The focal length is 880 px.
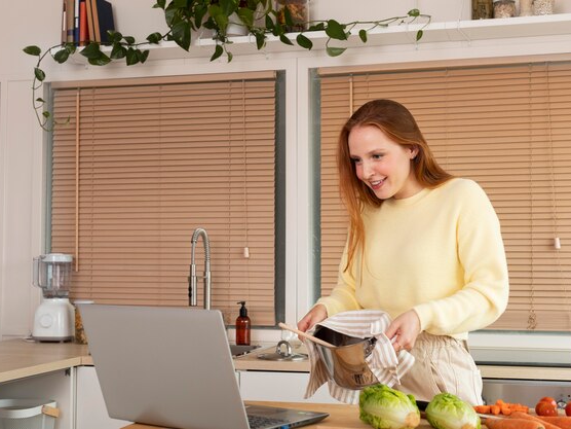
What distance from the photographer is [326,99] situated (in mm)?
3592

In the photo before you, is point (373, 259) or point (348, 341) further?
point (373, 259)

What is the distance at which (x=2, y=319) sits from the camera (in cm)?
382

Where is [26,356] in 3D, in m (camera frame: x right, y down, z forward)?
(-0.91, 0.50, 3.08)

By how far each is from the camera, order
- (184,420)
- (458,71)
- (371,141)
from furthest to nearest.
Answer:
(458,71) > (371,141) > (184,420)

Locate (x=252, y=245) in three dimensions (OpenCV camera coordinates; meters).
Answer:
(-0.14, 0.13, 3.61)

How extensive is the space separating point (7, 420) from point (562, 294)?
2040 millimetres

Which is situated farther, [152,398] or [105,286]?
[105,286]

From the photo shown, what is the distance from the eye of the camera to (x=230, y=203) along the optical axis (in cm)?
364

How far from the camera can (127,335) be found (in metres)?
1.68

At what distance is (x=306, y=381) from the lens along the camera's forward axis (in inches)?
117

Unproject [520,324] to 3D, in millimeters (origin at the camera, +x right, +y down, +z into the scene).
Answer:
(889, 416, 3352)

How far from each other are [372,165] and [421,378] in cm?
50

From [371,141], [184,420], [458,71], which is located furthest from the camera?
[458,71]

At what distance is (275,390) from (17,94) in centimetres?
183

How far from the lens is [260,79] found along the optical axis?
3.65 m

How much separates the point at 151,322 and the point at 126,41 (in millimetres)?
2213

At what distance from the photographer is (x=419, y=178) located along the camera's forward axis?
2120 mm

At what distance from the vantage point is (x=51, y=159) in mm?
3862

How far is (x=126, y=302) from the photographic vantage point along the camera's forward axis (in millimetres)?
3734

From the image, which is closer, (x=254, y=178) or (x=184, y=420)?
(x=184, y=420)

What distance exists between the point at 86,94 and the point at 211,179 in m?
0.69

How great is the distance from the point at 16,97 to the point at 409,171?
2332 mm
